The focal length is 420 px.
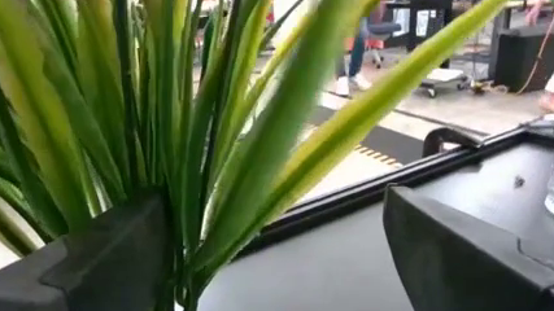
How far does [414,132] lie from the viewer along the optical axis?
10.413ft

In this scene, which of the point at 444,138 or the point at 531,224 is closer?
the point at 531,224

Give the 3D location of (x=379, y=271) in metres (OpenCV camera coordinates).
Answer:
(0.095, 0.108, 0.411)

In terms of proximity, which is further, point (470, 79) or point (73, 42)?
point (470, 79)

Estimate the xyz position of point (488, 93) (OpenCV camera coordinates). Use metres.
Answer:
(1.954, -0.579, 4.057)

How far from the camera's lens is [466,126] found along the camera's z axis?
3246mm

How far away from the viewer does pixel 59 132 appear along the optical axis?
0.08m

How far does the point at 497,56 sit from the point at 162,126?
15.073 ft

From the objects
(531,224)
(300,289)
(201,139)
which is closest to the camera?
(201,139)

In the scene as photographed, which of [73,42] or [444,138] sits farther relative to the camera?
[444,138]

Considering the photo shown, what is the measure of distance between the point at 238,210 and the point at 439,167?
569 millimetres

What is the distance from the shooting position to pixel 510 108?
11.834ft

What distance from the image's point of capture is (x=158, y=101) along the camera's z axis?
0.09 metres

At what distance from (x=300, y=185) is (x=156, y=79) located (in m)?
0.04

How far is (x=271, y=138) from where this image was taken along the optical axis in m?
0.08

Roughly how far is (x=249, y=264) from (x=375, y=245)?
5.22 inches

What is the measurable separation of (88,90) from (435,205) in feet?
0.26

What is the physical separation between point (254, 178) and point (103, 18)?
0.05 meters

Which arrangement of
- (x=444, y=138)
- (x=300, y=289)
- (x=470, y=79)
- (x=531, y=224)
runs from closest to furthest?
(x=300, y=289)
(x=531, y=224)
(x=444, y=138)
(x=470, y=79)

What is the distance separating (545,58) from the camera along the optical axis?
394.2 cm

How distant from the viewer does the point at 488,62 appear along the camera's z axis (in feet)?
14.28

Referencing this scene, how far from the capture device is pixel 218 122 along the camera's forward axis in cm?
9.4

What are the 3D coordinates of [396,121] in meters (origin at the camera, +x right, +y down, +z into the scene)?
(0.930, -0.275, 3.402)
